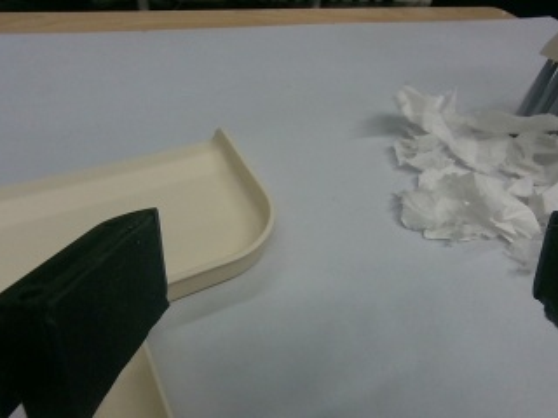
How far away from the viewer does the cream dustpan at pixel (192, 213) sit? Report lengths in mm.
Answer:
207 millimeters.
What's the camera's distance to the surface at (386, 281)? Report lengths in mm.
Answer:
187 millimeters.
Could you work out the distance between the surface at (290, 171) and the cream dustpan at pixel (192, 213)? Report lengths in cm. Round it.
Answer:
7 centimeters.
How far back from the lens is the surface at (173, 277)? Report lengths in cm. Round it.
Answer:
16 centimeters.
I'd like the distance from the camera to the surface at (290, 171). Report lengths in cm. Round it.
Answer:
24 centimeters.
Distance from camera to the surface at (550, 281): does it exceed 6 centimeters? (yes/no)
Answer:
Yes.
